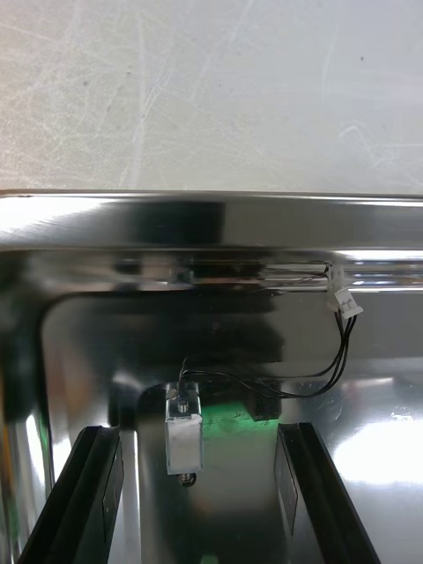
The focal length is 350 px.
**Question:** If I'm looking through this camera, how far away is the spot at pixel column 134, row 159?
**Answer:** about 9.9cm

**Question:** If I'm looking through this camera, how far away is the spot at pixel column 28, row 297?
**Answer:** about 9.9cm

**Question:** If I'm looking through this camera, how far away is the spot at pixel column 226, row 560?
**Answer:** about 12.6cm

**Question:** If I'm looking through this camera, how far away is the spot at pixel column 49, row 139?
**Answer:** about 9.6cm

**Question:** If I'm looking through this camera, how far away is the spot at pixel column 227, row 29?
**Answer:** about 9.3cm

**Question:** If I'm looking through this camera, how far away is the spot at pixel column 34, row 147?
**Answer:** about 9.7cm

